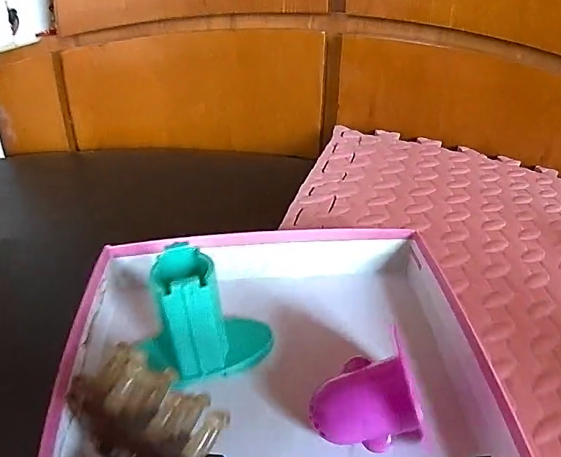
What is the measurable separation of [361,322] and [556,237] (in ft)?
0.693

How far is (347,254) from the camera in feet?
0.872

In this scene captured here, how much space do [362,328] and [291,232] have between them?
68mm

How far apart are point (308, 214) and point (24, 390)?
0.769 feet

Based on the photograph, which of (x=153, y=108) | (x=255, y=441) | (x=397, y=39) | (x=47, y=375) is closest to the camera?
(x=255, y=441)

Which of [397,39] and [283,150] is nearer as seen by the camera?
[397,39]

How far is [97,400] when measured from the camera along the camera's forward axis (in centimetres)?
13.2

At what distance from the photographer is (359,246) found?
0.864 feet

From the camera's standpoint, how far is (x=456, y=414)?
182mm

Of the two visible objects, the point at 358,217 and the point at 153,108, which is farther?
the point at 153,108

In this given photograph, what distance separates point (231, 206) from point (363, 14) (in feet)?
0.800

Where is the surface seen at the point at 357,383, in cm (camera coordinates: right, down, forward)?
(2.8, 5.6, 15.7)

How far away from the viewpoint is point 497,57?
1.352 feet

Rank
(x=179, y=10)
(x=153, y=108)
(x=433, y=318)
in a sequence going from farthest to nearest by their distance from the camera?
(x=153, y=108) > (x=179, y=10) > (x=433, y=318)

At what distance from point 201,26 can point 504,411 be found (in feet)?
1.634

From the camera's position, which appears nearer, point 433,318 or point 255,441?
point 255,441

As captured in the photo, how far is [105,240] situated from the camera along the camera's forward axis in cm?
38.3

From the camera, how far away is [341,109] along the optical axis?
498mm

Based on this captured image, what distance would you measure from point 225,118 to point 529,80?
1.140 feet

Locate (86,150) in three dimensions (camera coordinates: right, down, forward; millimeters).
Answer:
(-280, -124, 606)

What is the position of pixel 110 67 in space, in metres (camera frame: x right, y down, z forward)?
(-0.226, -0.224, 0.547)

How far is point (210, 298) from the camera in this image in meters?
0.182

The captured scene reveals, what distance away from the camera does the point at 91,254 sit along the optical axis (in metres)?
0.368
